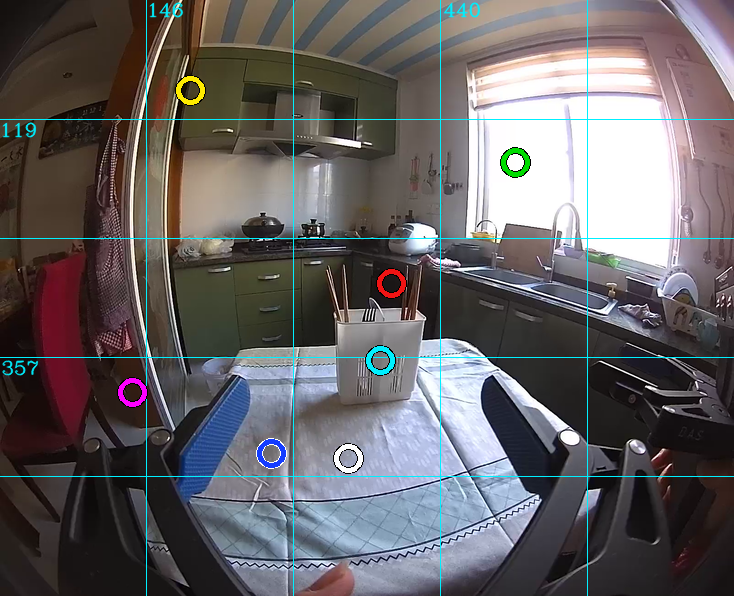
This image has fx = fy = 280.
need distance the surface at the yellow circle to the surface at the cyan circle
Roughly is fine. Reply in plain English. Straight-line distance, the surface at the yellow circle to the surface at the cyan circle: 2123mm.
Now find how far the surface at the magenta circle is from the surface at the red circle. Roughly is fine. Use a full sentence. A straight line from the surface at the red circle to the surface at the magenta circle would be 1626mm long.
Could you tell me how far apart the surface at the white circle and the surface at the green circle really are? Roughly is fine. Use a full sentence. Taking depth into account, the surface at the white circle and the surface at the green circle are 1929mm apart.
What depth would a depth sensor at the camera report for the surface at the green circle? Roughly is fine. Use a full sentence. In camera coordinates, the surface at the green circle has a depth of 1520mm.
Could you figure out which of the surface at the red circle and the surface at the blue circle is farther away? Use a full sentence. Checking the surface at the red circle against the surface at the blue circle, the farther from the camera turns out to be the surface at the red circle.
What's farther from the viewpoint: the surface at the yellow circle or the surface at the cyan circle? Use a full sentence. In this photo, of the surface at the yellow circle and the surface at the cyan circle, the more distant one is the surface at the yellow circle.
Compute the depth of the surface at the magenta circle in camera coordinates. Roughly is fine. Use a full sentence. The surface at the magenta circle sits 1024mm from the camera.
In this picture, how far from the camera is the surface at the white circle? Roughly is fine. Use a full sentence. The z-distance from the camera to the surface at the white circle is 350mm.
